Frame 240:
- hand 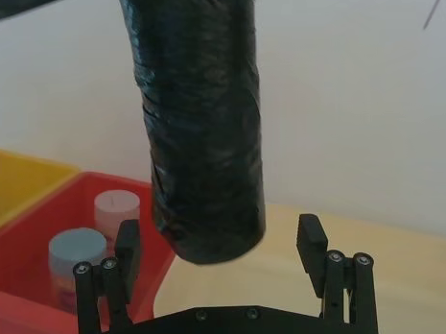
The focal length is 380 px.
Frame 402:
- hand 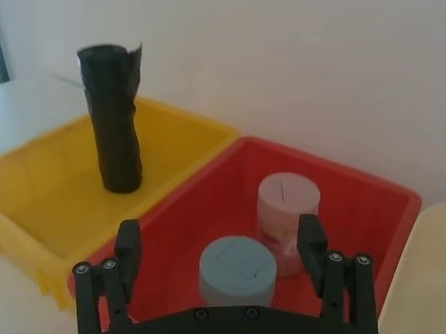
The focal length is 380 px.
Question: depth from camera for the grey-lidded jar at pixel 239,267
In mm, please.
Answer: 253

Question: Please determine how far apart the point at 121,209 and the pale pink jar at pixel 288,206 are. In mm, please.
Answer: 198

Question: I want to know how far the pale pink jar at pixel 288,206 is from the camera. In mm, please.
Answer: 306

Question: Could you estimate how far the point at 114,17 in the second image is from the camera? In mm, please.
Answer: 530

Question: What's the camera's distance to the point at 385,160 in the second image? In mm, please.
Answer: 394

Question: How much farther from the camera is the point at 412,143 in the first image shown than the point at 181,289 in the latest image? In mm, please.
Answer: 124

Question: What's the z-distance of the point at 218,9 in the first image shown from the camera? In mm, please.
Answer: 131

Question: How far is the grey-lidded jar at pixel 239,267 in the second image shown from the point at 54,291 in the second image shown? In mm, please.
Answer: 154

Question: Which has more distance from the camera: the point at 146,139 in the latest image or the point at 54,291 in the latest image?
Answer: point at 146,139 in the latest image

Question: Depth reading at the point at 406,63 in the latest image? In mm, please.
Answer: 342

